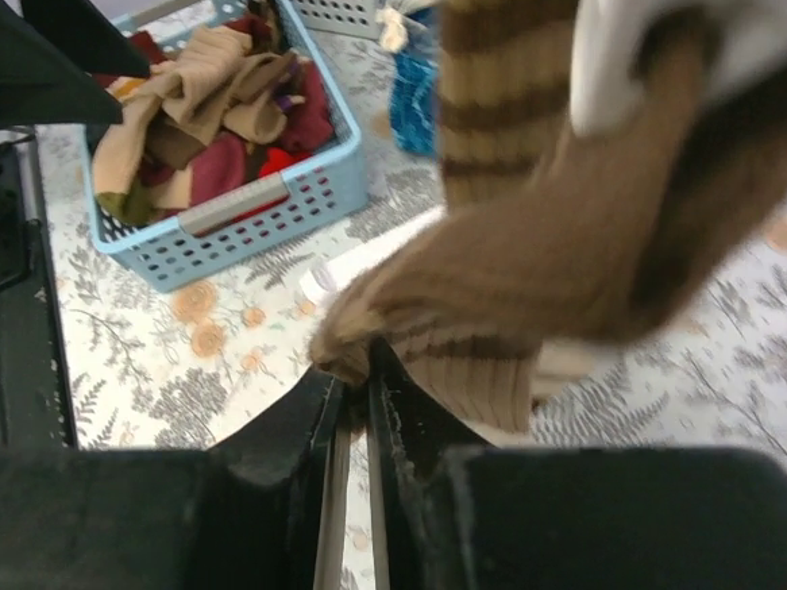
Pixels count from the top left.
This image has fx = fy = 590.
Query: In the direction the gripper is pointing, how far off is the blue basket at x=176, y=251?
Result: 0.215 m ahead.
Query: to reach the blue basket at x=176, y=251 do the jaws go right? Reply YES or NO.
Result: NO
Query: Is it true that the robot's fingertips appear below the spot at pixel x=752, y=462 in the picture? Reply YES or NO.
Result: NO.
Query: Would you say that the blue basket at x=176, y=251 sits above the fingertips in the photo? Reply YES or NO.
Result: YES.
